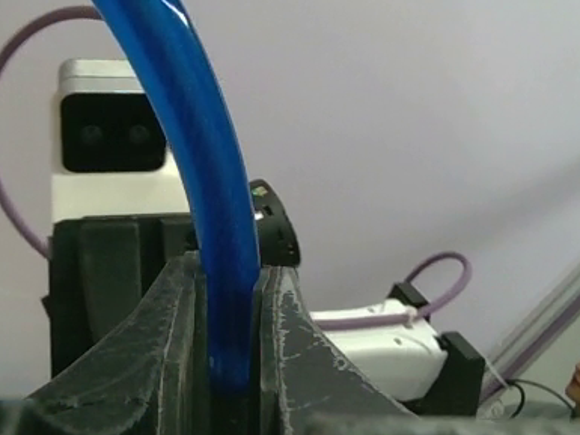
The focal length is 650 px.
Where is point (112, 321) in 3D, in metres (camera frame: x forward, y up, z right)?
(0.231, -0.037, -0.063)

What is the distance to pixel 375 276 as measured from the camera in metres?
0.79

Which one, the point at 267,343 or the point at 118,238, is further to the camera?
the point at 118,238

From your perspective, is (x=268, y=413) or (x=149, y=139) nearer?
(x=268, y=413)

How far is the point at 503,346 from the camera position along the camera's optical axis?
2.647 ft

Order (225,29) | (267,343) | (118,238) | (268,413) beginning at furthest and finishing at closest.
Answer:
(225,29) > (118,238) > (267,343) > (268,413)

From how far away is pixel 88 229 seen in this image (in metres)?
0.24

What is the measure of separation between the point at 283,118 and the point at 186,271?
63.0 cm

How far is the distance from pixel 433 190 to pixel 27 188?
47.6cm

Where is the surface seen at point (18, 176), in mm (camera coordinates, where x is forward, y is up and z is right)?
(739, 47, -315)

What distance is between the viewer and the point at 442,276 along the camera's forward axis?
0.80 m

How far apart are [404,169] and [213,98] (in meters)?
0.68

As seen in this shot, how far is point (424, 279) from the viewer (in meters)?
0.80

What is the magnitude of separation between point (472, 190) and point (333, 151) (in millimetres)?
174

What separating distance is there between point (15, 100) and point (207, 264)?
2.255ft

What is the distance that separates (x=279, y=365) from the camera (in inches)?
3.45

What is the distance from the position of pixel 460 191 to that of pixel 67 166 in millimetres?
598

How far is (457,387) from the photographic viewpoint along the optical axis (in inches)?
18.07

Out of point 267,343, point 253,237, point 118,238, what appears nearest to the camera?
point 267,343

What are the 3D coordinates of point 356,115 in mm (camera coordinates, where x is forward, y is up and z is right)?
(751, 120, 76)

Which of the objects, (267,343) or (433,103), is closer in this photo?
(267,343)

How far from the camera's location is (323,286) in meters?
0.79

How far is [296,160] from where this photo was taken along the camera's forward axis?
0.76 meters
